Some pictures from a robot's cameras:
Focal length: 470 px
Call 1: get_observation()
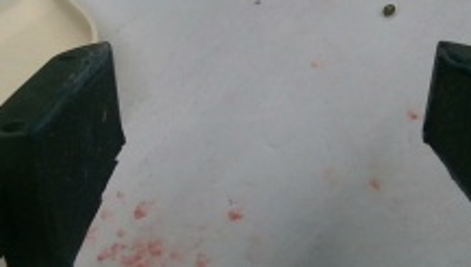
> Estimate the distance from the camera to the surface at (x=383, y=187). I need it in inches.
about 5.8 inches
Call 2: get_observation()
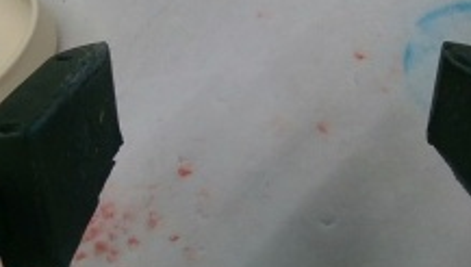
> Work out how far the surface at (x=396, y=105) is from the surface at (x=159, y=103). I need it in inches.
about 3.1 inches
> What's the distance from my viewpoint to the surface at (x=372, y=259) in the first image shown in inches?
about 5.4 inches
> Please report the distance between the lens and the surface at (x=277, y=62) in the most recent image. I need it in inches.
about 6.4 inches
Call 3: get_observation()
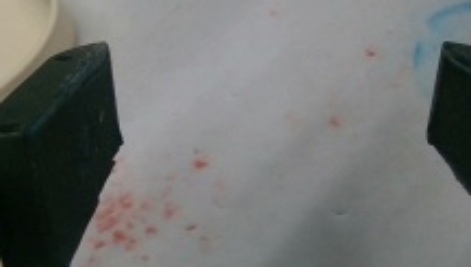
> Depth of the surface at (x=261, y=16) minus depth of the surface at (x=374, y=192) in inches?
about 1.6 inches
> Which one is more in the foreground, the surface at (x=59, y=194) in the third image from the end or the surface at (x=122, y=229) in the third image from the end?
the surface at (x=59, y=194) in the third image from the end
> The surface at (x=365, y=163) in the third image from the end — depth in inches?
about 6.0 inches
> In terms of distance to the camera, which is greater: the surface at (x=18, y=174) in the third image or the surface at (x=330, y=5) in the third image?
the surface at (x=330, y=5) in the third image
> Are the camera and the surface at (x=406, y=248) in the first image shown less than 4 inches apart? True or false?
false
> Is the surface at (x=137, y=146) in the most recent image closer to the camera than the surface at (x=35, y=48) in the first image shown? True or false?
true
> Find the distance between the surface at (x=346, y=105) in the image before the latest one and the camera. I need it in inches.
about 5.8 inches
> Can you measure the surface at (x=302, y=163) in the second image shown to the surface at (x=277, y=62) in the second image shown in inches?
about 1.6 inches
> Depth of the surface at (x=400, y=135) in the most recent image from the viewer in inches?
about 5.6 inches
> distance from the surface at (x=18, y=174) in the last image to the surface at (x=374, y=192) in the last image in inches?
about 3.9 inches
